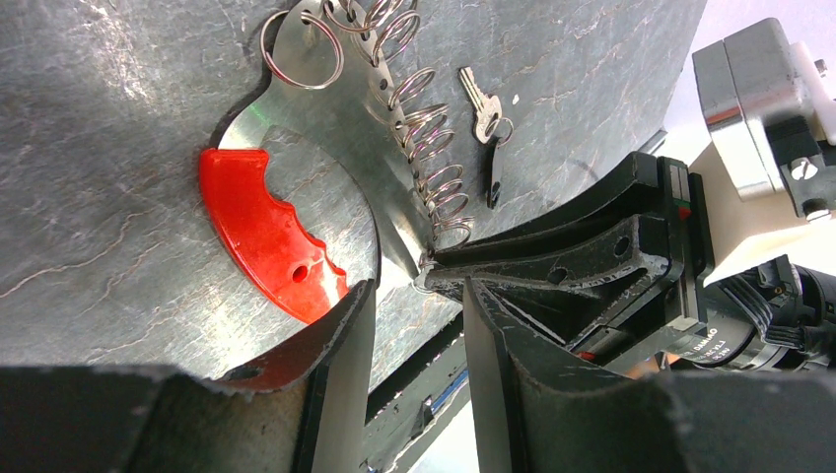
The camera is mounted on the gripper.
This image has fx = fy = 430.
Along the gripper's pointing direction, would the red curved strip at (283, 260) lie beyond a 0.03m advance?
nope
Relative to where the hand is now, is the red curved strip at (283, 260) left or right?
left
